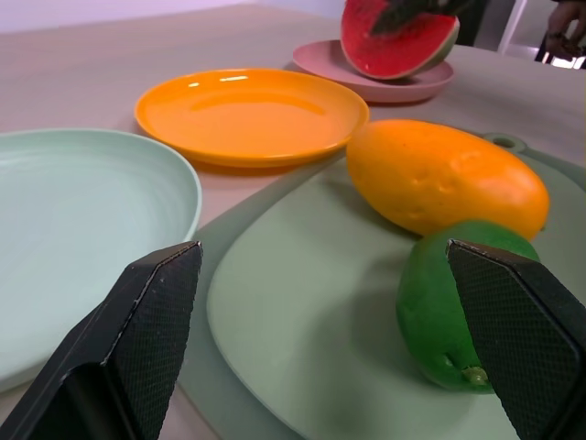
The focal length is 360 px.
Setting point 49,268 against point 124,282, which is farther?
point 49,268

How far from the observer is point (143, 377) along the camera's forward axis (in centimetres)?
6.6

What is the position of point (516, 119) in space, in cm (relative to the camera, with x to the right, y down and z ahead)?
(21.6, -9.8, 34.4)

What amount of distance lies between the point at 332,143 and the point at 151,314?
0.22 m

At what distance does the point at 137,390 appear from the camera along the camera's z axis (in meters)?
0.06

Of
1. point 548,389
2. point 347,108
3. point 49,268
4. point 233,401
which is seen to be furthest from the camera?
point 347,108

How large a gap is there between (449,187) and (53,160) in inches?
9.40

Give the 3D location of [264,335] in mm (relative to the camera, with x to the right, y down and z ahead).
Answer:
(-11, 45, 142)

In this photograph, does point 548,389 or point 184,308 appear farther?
point 184,308

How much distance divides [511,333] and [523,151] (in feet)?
0.87

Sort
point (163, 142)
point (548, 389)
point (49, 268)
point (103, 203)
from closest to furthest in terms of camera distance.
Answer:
point (548, 389)
point (49, 268)
point (103, 203)
point (163, 142)

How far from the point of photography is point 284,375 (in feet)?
0.42

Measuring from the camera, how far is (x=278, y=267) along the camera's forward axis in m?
0.17

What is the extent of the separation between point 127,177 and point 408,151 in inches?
6.49

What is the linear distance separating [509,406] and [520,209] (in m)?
0.11

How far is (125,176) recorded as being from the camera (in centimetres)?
22.2

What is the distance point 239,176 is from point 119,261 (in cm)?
9.5

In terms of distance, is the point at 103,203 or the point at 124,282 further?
the point at 103,203

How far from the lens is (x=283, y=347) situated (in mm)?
138

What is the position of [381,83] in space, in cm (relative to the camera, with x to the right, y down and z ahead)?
(9.7, -15.1, 39.5)

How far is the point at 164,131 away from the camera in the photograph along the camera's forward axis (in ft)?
0.90

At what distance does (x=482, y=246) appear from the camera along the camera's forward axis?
0.09 meters

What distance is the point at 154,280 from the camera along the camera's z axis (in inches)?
2.81
